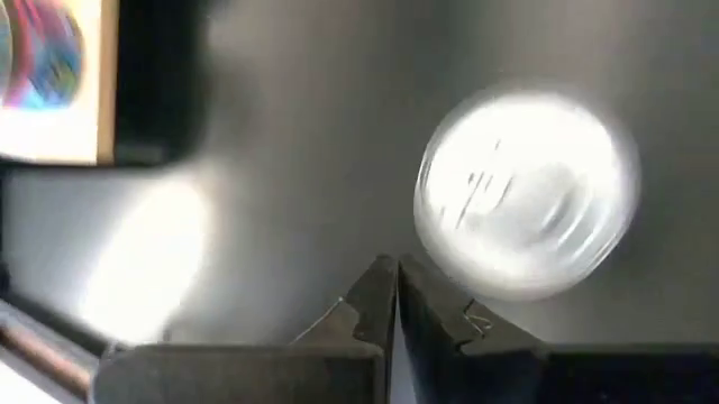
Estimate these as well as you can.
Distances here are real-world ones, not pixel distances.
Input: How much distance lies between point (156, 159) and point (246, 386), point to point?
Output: 32.1 centimeters
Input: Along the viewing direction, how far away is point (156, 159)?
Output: 30.6 centimeters
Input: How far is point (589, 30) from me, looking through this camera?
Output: 17.7 centimeters
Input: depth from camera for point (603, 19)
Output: 17.4 centimeters
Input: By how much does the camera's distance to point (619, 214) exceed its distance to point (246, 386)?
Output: 14.3 centimeters
